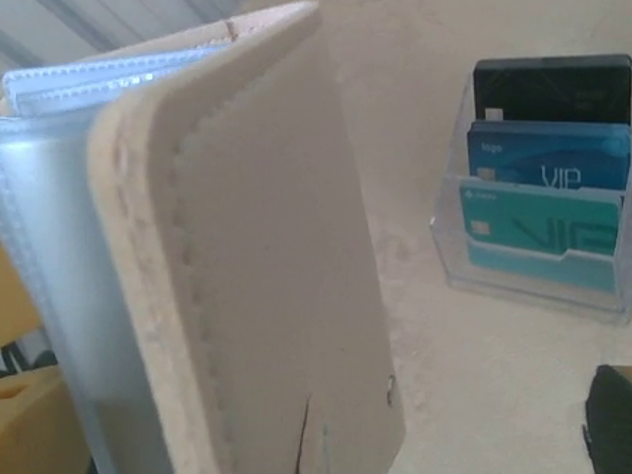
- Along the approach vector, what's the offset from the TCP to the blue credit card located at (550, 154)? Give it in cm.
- about 21.5 centimeters
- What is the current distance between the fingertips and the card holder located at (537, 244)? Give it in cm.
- about 24.3 centimeters
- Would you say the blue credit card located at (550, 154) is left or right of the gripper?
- right
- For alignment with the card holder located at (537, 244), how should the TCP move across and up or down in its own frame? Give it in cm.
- 10.5 centimeters right; 9.6 centimeters down
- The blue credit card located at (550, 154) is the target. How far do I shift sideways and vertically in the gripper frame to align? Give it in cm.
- 11.0 centimeters right; 5.0 centimeters down
